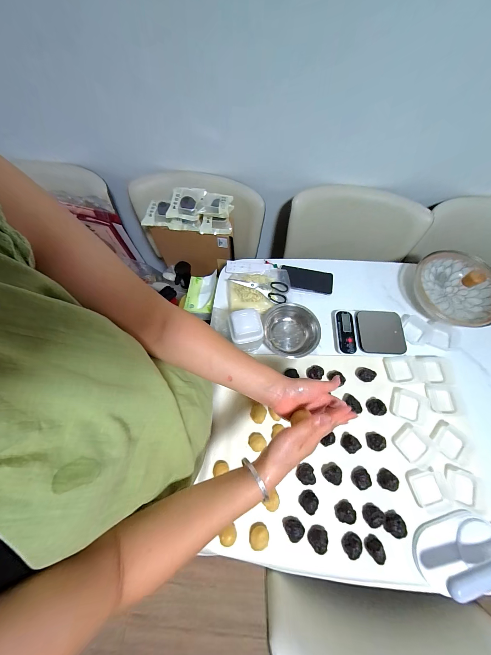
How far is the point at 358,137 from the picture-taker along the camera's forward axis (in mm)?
553

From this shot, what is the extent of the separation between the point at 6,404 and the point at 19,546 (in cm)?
11.1

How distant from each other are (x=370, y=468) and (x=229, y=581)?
1.00 m

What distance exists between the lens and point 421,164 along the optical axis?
26.11 inches

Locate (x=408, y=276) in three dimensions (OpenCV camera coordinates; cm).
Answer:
(50.3, -15.5, 70.5)

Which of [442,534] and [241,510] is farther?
[442,534]

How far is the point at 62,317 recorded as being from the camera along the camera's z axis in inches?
7.43

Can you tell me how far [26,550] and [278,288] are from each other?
2.041 feet

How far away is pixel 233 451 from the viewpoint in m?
0.54

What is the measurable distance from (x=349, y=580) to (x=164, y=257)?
100.0 centimetres

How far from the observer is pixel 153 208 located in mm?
680

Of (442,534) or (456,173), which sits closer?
(442,534)

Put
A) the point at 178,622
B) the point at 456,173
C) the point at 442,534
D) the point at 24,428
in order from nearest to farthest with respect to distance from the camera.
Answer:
1. the point at 24,428
2. the point at 442,534
3. the point at 456,173
4. the point at 178,622

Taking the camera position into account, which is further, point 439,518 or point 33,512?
point 439,518

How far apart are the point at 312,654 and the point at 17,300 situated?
69.7 centimetres

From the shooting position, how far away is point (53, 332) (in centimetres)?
18.4

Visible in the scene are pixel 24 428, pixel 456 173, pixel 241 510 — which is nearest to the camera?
pixel 24 428

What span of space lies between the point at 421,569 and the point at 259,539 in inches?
13.30

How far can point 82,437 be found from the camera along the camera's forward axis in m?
0.21

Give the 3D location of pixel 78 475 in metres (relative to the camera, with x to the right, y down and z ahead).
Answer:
(-0.144, 0.129, 0.199)

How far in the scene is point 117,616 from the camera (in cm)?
96.2

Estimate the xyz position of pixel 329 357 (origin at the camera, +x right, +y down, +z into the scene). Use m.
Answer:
(0.231, 0.081, 0.626)

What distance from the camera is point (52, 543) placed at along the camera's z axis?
191mm
